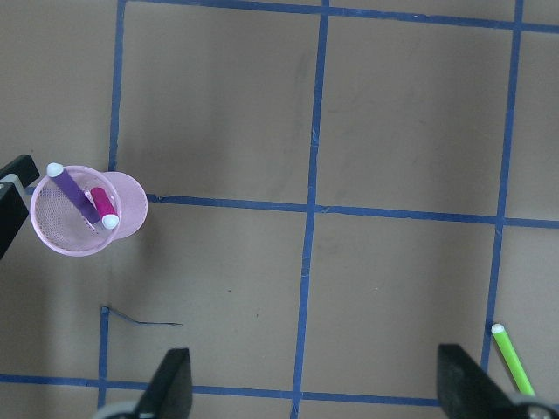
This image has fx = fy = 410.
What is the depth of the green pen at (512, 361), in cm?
53.6
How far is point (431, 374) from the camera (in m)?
0.52
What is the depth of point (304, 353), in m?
0.52
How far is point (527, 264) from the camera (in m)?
0.51
